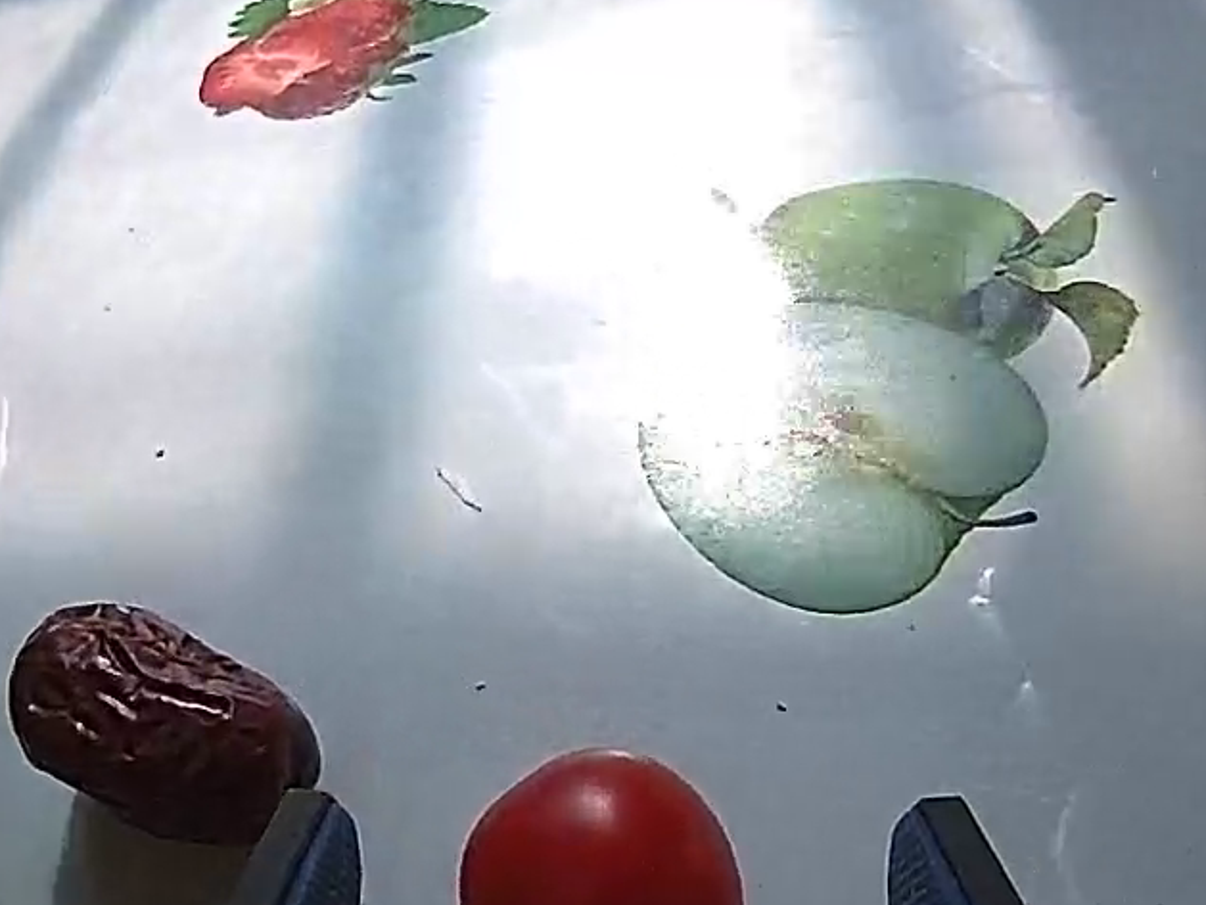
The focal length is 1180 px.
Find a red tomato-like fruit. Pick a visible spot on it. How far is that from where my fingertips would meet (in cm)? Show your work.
Where the fingertips would meet: at (626, 834), depth ≈ 12.9 cm
Red tomato-like fruit: at (597, 877), depth ≈ 11.4 cm
Ahead = object depth - fingertip depth = 11.4 - 12.9 = -1.5 cm
Right of the fingertips ≈ -0.3 cm
Down from the fingertips ≈ 0.0 cm
Distance = sqrt(ahead^2 + right^2 + down^2) = sqrt((-1.5)^2 + (-0.3)^2 + 0.0^2) = 1.5 cm
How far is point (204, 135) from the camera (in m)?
0.256
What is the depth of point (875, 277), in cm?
18.9
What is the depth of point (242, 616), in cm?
17.0
